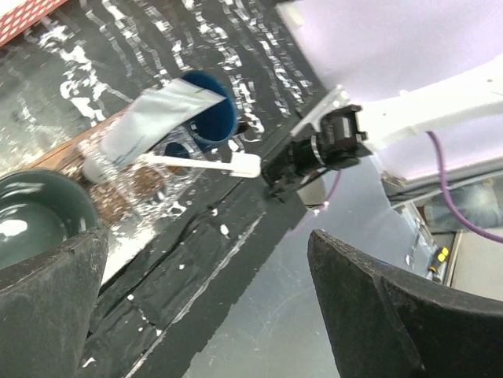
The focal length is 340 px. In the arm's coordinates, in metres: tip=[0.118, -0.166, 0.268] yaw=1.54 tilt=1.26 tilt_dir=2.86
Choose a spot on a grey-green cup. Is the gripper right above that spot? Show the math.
Grey-green cup: pixel (33, 209)
Going straight down, the gripper lands at: (52, 268)
Gap right in the image: about -0.033 m
Gap up in the image: about 0.051 m
Image right, in the arm's axes = (cos(yaw), sin(yaw)) = (cos(1.54), sin(1.54)) = (0.031, 1.000)
Image up, in the arm's axes = (-sin(yaw), cos(yaw)) = (-1.000, 0.031)
Move = gap right * image right + gap up * image up = -0.033 * (0.031, 1.000) + 0.051 * (-1.000, 0.031) = (-0.052, -0.031) m
Target = tip + move = (0.118, -0.166) + (-0.052, -0.031) = (0.066, -0.197) m
Distance to move = sqrt((-0.052)^2 + (-0.031)^2) = 0.061 m
Lined up (within 0.02 m)? 0.061 >= 0.02, so no
